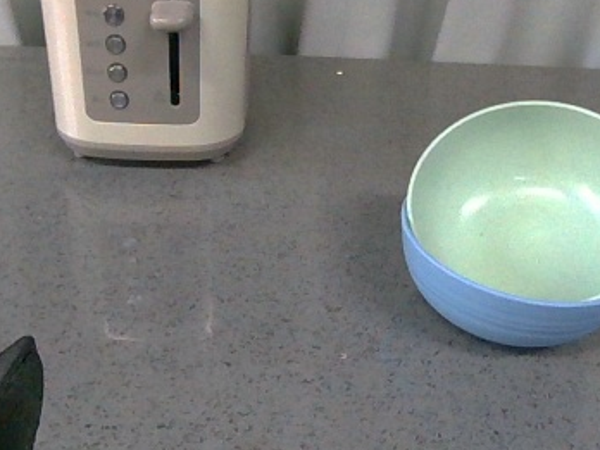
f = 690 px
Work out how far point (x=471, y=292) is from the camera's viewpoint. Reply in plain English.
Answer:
The depth at point (x=471, y=292) is 0.353m.
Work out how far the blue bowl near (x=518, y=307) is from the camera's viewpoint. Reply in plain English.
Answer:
The depth at the blue bowl near (x=518, y=307) is 0.347m.
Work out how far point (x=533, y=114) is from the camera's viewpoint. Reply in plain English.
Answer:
The depth at point (x=533, y=114) is 0.426m.
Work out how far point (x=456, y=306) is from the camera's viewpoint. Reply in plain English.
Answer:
The depth at point (x=456, y=306) is 0.366m.
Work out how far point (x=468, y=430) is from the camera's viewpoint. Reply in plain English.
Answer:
The depth at point (x=468, y=430) is 0.342m.
